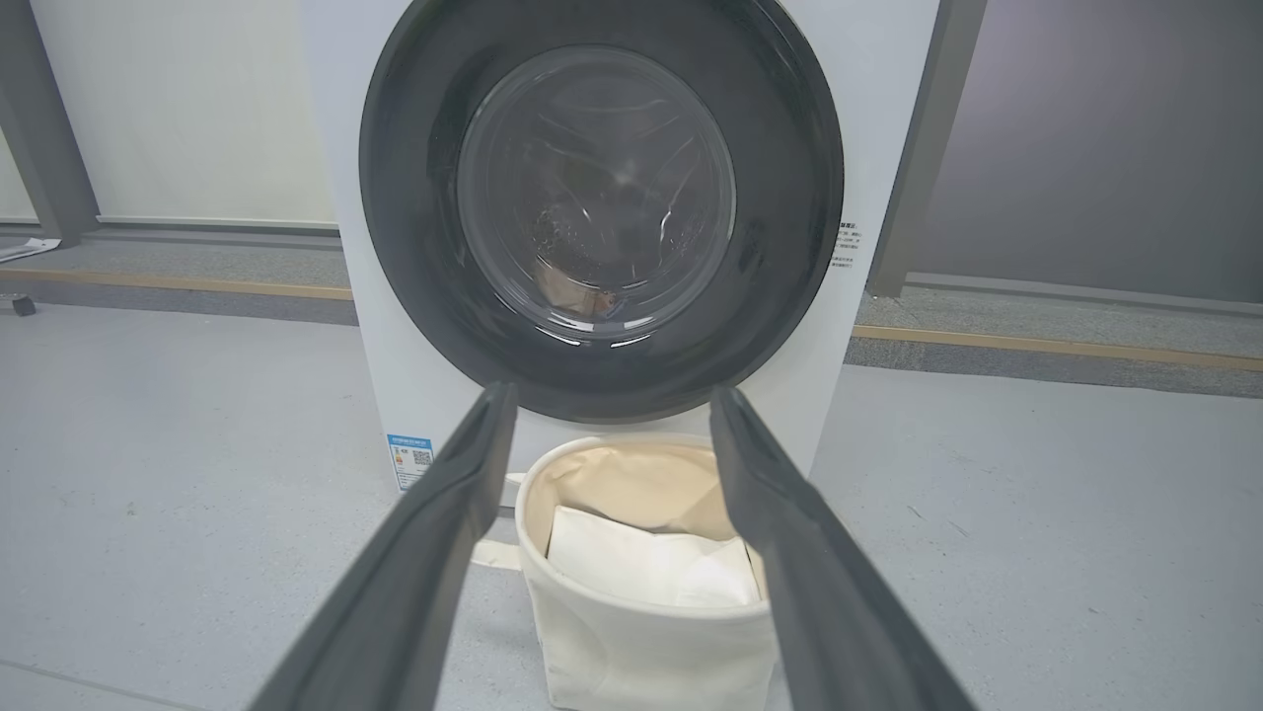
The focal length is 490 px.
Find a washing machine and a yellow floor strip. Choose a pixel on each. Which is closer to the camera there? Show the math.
Washing machine: pixel (612, 159), depth ≈ 51.4 cm
Yellow floor strip: pixel (282, 292), depth ≈ 135.3 cm
Comparison: 51.4 < 135.3
Answer: washing machine
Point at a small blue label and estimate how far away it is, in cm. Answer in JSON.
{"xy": [409, 447], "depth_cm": 70.2}
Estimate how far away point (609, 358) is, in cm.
57.8
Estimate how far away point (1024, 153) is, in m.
1.327
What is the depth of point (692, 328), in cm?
54.8
